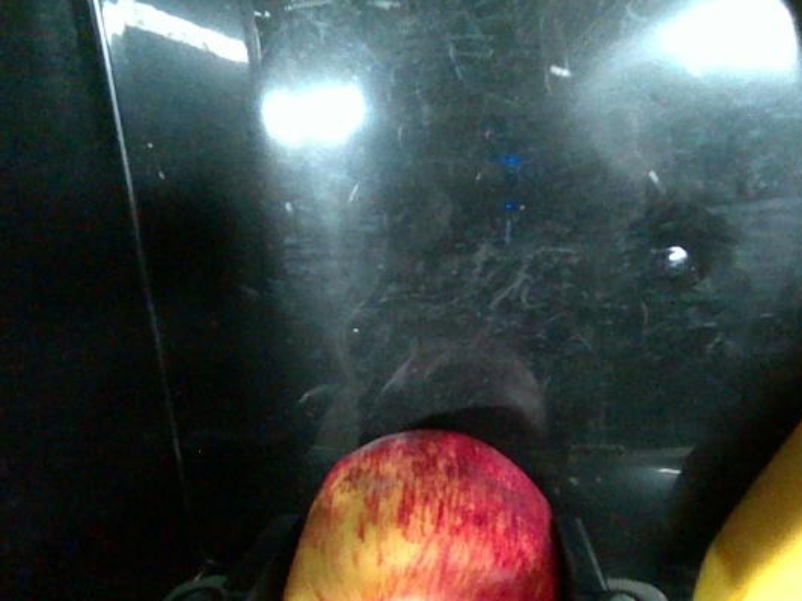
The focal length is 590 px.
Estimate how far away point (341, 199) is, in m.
0.156
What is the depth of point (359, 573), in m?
0.117
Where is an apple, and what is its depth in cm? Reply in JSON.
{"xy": [422, 588], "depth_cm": 11.5}
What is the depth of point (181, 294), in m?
0.171
